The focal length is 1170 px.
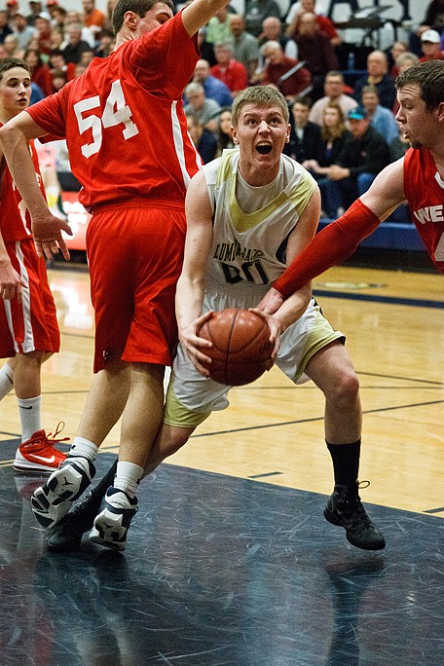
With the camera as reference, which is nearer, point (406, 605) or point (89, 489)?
point (406, 605)

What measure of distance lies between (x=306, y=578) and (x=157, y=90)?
5.81 ft

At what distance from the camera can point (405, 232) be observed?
12776 mm

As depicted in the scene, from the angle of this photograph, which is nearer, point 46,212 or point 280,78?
point 46,212

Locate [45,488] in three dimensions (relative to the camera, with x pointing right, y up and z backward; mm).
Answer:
(-617, -542, -4072)

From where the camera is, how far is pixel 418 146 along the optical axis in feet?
12.6

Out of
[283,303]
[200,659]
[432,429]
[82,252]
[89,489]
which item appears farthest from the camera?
[82,252]

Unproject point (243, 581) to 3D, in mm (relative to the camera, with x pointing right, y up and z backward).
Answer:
(70, -800, -3748)

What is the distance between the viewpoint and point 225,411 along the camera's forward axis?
6.54 meters

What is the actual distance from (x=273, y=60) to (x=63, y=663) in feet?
42.1

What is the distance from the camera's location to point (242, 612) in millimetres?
3463

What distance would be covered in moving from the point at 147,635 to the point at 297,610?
1.61 feet

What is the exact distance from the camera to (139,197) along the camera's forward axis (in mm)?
4134

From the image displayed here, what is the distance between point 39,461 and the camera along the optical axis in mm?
5166

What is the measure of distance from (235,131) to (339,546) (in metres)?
1.51

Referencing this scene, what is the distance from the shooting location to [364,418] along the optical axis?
6314 mm

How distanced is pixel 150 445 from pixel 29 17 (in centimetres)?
1799

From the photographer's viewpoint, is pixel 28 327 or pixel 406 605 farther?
pixel 28 327

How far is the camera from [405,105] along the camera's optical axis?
3848 mm

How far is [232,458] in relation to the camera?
5430mm

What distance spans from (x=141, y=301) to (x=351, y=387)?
2.60ft

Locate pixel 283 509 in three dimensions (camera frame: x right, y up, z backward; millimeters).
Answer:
(242, -692, -4566)

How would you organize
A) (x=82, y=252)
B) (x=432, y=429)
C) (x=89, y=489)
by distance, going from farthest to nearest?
(x=82, y=252) → (x=432, y=429) → (x=89, y=489)
